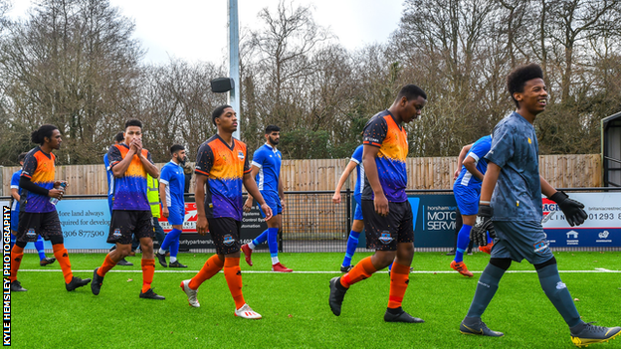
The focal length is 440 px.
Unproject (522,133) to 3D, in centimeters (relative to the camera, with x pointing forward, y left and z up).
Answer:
(318, -154, 30)

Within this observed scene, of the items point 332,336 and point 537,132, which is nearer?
point 332,336

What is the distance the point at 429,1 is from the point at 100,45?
50.2 ft

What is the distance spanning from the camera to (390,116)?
3750 millimetres

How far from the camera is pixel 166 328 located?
3.76 metres

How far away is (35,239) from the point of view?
17.0ft

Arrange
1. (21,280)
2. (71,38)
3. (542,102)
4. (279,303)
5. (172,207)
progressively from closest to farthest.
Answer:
(542,102) < (279,303) < (21,280) < (172,207) < (71,38)

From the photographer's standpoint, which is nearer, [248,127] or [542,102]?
[542,102]

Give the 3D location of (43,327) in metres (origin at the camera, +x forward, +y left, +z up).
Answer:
(3.80, 2.32, -1.33)

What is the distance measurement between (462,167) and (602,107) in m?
13.5

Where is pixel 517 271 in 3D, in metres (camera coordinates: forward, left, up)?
(6.28, -2.97, -1.40)

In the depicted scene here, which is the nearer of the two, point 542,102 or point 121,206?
point 542,102

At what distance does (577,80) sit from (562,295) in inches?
655

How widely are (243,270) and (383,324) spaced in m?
3.47

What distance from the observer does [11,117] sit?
64.0ft

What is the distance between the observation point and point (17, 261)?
534cm

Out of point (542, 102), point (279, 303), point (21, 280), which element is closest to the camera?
point (542, 102)

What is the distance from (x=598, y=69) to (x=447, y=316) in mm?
16612

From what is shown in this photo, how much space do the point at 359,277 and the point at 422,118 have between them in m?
14.1

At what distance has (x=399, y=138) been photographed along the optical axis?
373cm

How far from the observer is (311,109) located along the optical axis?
19.1 meters

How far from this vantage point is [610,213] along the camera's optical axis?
871 cm

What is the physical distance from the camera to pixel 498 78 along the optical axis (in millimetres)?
17281
